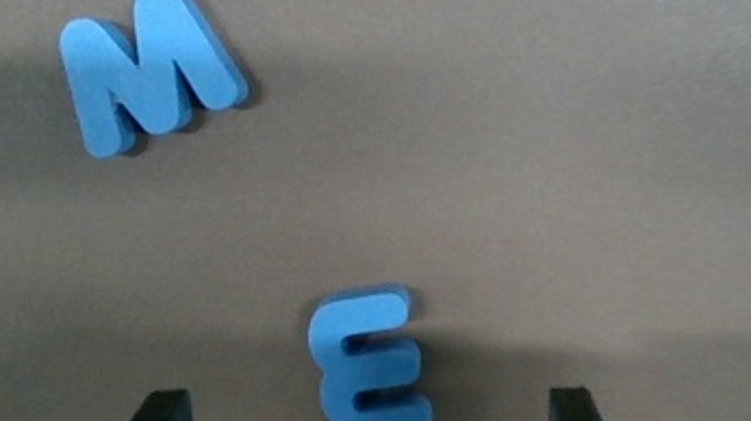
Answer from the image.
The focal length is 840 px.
How far in front of the tool tip does the blue letter located at x=120, y=81 sit along the tool axis, ignoring sideways offset? A rough figure will do.
Answer:
4 cm
Which way is the blue letter located at x=120, y=81, left or right of the gripper jaws?
Answer:
left
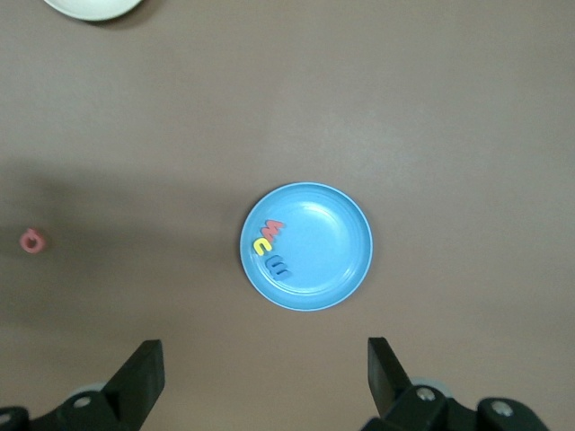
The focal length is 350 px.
How far in front of the tool tip does the blue plate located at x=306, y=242 sit along the tool axis, ignoring sideways offset? A rough figure will do.
Answer:
37 cm
Which way is the blue plate, left or right of the gripper jaws?
Answer:
right
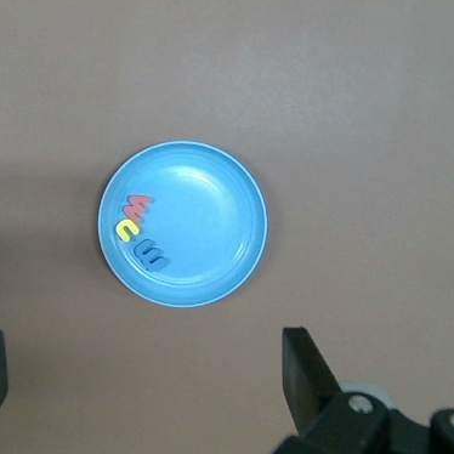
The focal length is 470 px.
How far in front of the tool tip does the blue plate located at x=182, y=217 sit along the tool axis, ignoring sideways offset? A rough figure will do.
Answer:
40 cm
Which way is the blue plate, left or right of the gripper jaws?
Answer:
right
